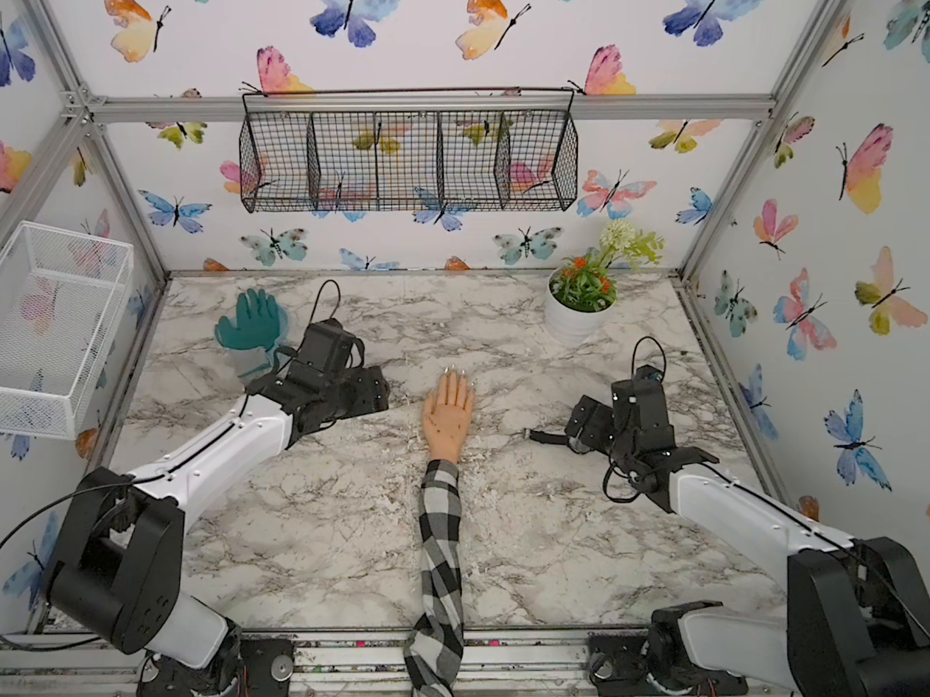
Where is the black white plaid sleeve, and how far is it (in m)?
(441, 625), 0.745 m
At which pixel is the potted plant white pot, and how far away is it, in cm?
(582, 289), 99.8 cm
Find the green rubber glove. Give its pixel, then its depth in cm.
(260, 322), 113.9 cm
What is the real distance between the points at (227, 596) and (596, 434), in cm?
59.6
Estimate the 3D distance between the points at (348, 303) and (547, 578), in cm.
64.4
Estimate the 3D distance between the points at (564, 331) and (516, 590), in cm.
48.4
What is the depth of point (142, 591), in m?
0.427
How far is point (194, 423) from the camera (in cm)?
100.1
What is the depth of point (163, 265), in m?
1.246
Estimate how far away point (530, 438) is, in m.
0.977
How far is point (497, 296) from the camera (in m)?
1.198
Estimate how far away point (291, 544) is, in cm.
86.9
